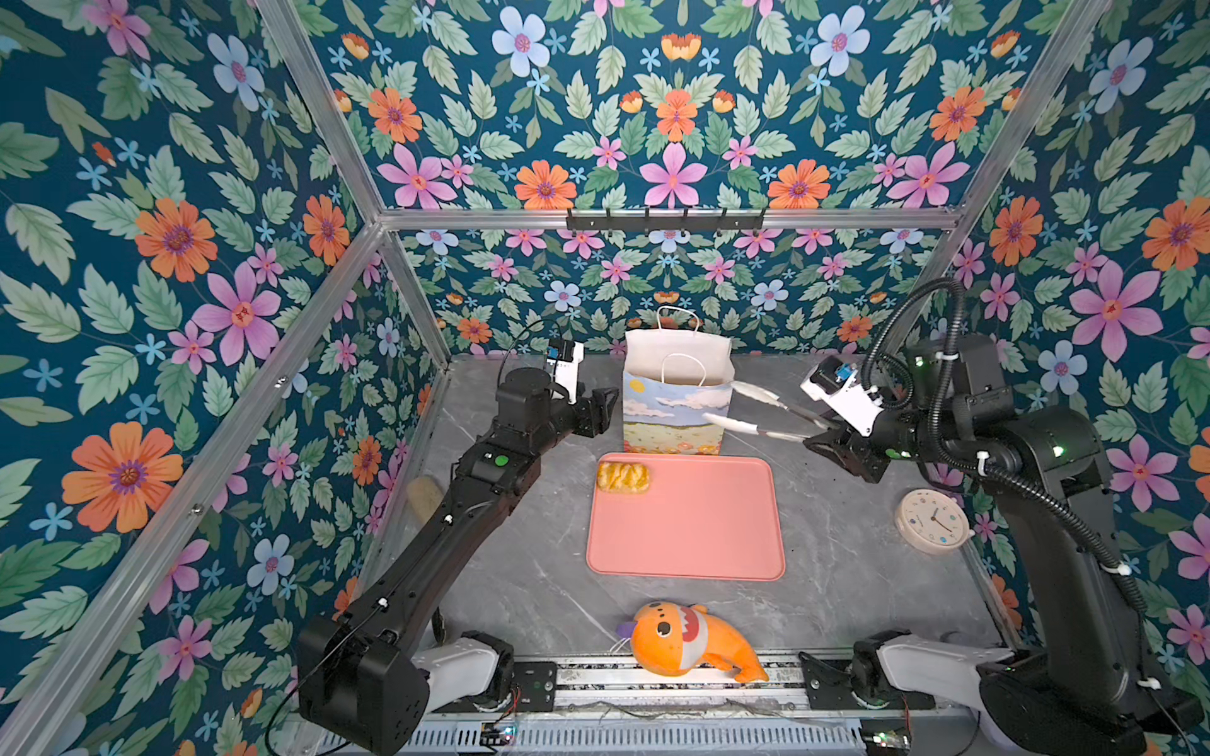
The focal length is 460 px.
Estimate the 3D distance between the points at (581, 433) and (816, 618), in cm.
54.8
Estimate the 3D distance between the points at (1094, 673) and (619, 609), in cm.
64.2
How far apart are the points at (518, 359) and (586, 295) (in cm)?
28.1
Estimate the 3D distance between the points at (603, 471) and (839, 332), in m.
0.725
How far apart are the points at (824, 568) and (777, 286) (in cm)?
63.5
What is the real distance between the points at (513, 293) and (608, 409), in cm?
54.4
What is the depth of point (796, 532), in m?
0.929
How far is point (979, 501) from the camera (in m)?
0.945
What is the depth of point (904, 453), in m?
0.493
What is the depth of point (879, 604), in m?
0.839
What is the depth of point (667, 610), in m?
0.758
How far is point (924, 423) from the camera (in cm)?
47.1
